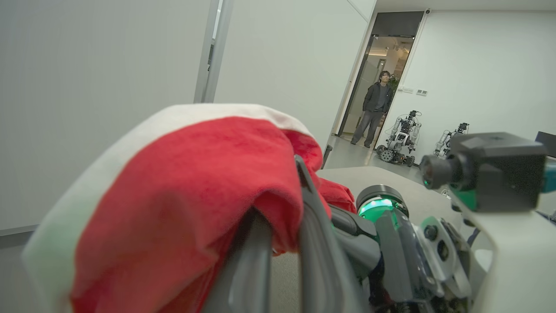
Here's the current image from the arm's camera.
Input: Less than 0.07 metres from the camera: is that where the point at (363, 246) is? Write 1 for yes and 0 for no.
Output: 0
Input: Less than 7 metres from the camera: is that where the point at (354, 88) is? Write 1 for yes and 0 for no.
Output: 1
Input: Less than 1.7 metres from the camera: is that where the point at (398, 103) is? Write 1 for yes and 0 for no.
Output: 0
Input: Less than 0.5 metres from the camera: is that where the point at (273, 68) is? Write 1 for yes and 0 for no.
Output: 0
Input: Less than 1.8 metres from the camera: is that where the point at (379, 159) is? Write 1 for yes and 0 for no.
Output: 0
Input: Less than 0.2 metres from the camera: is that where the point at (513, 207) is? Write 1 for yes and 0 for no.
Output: 1
